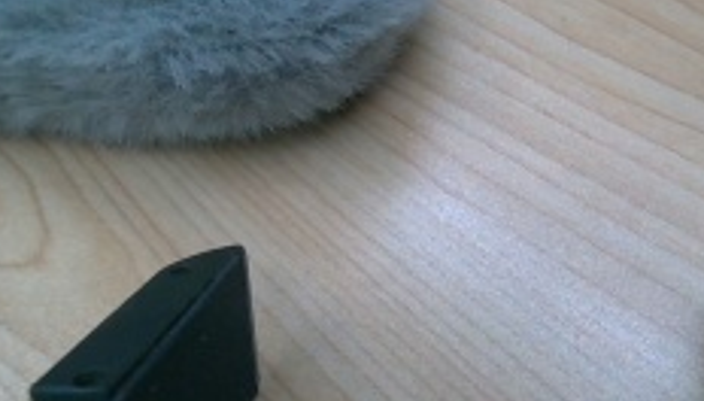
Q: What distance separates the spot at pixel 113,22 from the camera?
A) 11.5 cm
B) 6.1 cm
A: A) 11.5 cm
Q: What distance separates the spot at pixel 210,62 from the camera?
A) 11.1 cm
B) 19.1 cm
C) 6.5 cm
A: A) 11.1 cm
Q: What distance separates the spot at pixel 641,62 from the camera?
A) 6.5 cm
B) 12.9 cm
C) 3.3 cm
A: B) 12.9 cm
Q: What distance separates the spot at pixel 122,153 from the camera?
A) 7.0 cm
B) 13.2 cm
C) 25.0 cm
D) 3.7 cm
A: B) 13.2 cm
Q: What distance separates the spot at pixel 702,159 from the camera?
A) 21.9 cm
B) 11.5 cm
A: B) 11.5 cm
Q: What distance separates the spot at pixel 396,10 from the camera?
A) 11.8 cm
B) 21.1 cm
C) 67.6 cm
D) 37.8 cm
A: A) 11.8 cm
